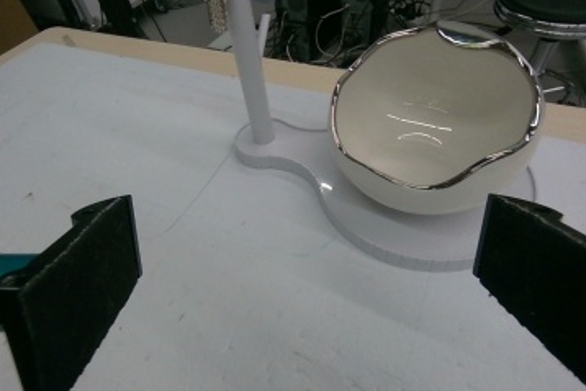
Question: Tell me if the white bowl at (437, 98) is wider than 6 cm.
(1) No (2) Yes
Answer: (2)

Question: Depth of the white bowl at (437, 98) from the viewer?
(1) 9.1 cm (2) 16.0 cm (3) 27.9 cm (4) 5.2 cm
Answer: (3)

